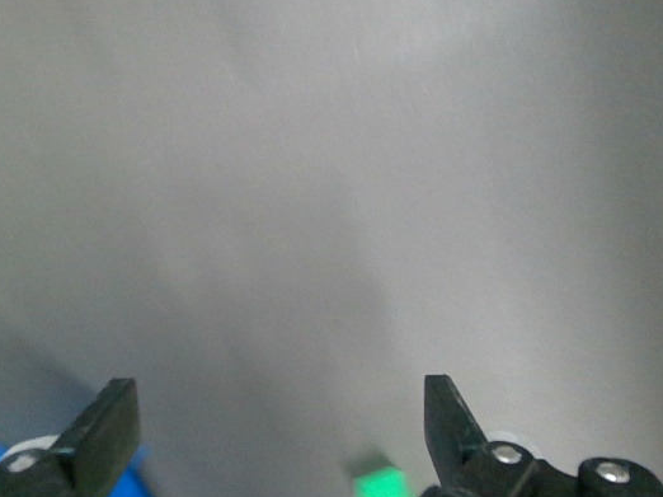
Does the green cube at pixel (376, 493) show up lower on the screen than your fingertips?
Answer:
yes
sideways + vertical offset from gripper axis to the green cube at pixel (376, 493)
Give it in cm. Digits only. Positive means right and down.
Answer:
[6.1, 17.6]
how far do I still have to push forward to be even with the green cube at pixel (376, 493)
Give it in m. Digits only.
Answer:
0.217
